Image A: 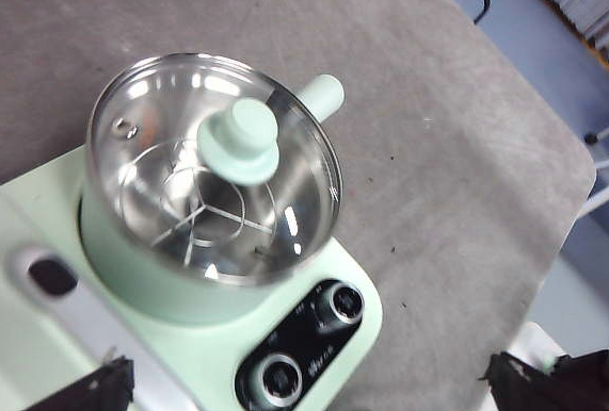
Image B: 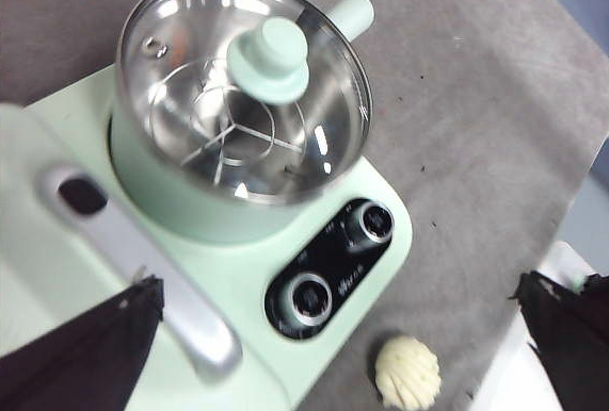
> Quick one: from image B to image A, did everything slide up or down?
down
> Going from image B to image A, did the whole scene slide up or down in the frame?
down
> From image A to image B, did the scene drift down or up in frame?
up
